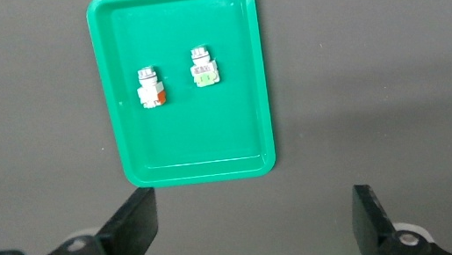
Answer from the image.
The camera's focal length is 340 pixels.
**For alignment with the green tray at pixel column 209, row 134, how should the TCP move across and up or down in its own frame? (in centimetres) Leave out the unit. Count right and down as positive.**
-11.0, 7.0

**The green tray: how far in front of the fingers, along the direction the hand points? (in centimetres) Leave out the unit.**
43.0

